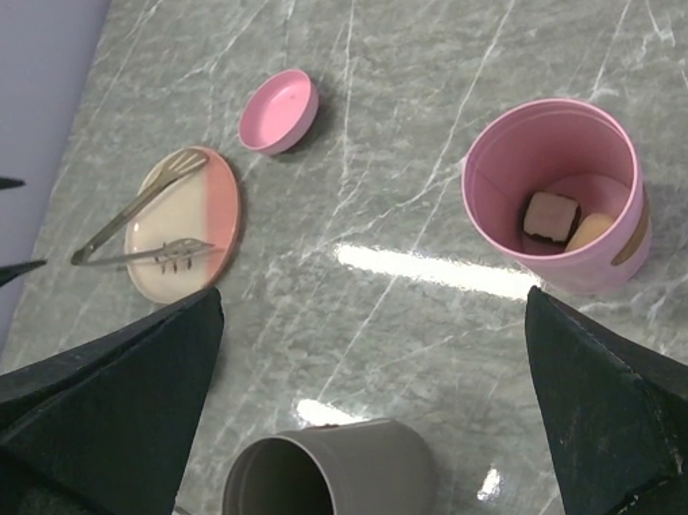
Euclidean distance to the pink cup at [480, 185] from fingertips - 24 centimetres
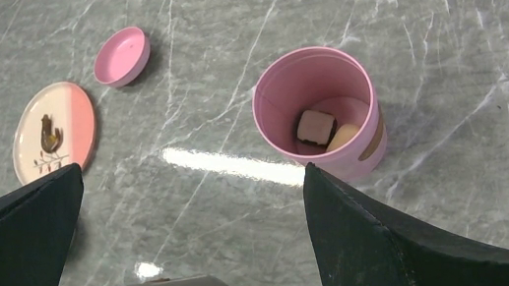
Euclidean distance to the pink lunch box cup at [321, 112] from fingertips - 34 centimetres
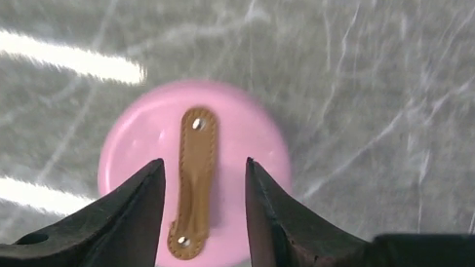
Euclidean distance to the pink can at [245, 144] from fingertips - 6 centimetres
